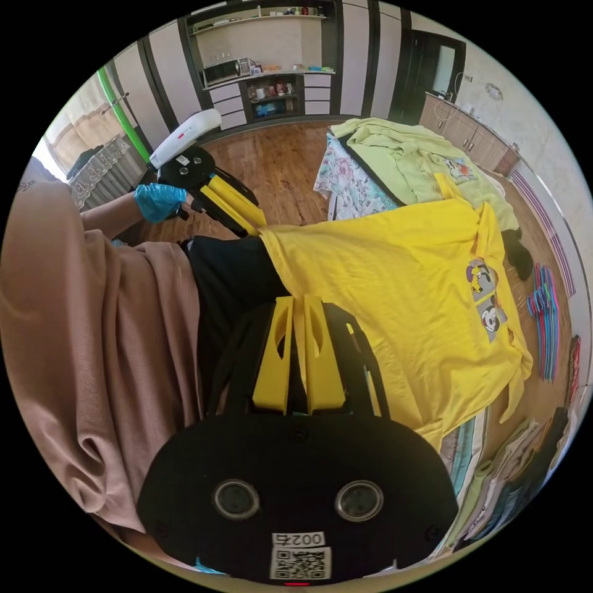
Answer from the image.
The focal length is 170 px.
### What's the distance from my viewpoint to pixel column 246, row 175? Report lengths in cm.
131.0 cm

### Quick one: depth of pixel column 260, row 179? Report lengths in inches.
50.0 in

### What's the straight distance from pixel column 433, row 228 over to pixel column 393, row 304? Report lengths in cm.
21.3 cm

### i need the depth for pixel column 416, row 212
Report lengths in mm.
294 mm

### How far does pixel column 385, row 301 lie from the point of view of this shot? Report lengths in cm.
25.9 cm

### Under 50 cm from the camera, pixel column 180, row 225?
no

